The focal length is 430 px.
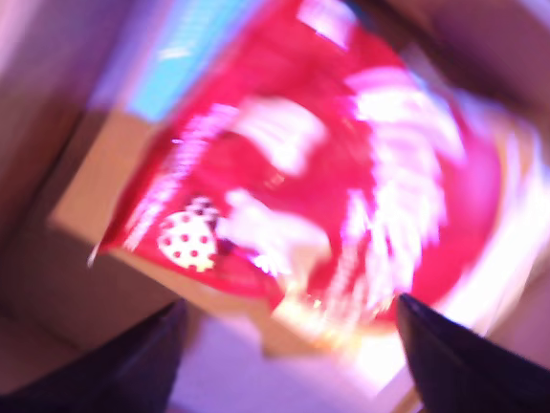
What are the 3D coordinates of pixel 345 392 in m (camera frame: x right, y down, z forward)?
(0.033, 0.087, 0.201)

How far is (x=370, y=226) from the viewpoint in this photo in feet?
0.486

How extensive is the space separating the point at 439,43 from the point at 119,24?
0.121 m

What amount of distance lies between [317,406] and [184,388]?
0.062 metres

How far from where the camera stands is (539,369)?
0.282ft

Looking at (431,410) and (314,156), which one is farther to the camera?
(314,156)

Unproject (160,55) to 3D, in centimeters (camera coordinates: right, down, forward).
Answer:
(-4.4, -5.8, 16.8)

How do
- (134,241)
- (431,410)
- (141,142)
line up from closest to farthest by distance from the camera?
(431,410)
(134,241)
(141,142)

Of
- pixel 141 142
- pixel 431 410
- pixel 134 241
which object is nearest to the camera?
pixel 431 410

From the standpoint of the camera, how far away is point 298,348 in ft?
0.641

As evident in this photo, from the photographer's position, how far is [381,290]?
0.504 ft

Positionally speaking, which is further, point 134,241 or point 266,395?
point 266,395

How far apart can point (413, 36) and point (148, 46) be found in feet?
0.334

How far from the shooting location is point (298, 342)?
195mm

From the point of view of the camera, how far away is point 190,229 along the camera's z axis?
0.468 feet

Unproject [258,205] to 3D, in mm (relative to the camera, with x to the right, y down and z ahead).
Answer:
(-5, 0, 144)

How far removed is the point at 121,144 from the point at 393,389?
163 mm

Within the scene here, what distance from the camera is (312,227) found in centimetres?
14.6

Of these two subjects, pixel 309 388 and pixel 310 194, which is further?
pixel 309 388

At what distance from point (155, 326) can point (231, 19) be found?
0.116 metres

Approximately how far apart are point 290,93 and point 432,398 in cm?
9.8

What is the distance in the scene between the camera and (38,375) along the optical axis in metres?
0.169

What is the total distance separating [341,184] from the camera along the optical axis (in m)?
0.145
